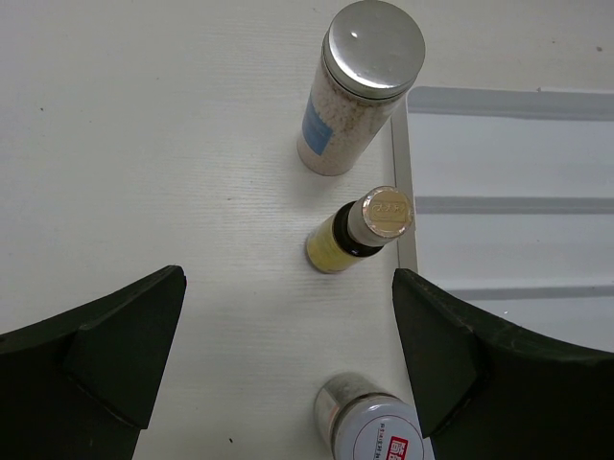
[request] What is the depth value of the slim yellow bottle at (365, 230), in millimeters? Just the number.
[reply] 193
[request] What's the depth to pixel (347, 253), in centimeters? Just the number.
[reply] 23.4
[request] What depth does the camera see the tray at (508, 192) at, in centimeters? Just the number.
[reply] 36.3
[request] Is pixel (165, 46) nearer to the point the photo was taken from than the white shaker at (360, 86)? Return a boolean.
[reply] False
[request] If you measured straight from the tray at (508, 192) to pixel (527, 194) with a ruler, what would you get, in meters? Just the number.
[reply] 0.019
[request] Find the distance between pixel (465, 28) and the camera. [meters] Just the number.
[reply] 0.395
